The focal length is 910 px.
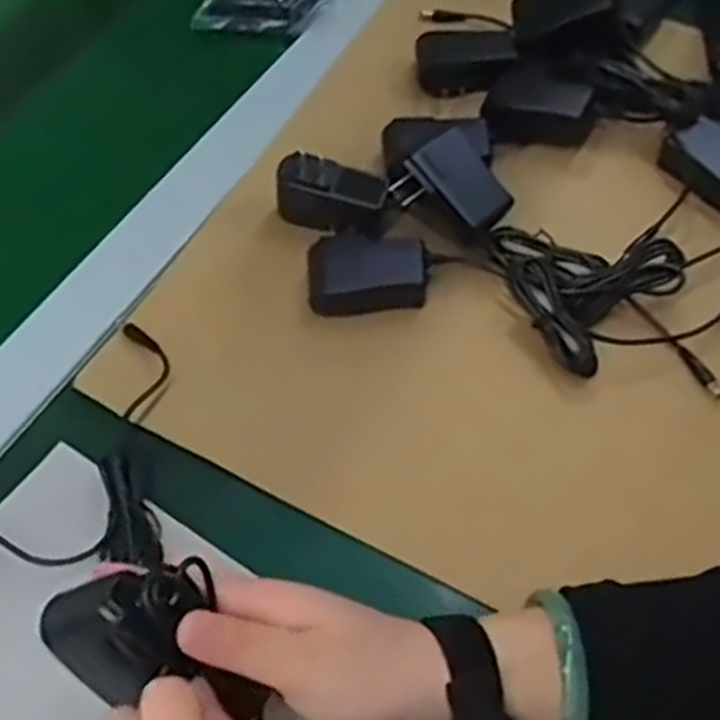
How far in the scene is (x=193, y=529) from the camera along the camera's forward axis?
49.9cm

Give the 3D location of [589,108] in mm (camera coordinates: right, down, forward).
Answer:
(158, -174, 624)

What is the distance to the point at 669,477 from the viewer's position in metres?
0.625

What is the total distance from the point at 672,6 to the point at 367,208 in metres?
0.314

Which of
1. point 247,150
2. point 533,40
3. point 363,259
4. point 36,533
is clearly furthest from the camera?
point 247,150

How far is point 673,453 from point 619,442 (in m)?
0.035

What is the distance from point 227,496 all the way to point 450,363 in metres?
0.192

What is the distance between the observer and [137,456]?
0.517m

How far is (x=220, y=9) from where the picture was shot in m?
0.720

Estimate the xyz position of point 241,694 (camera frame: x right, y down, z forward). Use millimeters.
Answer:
(-48, 134, 375)

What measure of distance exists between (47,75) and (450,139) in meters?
0.348

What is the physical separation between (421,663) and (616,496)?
308 millimetres

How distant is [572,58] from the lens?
0.644 meters

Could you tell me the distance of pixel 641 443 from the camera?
24.23 inches

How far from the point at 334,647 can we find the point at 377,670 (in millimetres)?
20

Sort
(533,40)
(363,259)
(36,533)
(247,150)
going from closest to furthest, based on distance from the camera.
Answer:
1. (36,533)
2. (363,259)
3. (533,40)
4. (247,150)

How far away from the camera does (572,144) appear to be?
25.20 inches

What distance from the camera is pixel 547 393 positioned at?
61.3cm

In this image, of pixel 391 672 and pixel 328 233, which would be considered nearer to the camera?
pixel 391 672

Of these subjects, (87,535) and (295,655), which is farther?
(87,535)

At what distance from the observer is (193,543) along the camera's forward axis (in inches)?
19.55

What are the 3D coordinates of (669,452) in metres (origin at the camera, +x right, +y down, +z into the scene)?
(0.204, 0.060, 0.611)

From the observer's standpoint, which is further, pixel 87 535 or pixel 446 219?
pixel 446 219
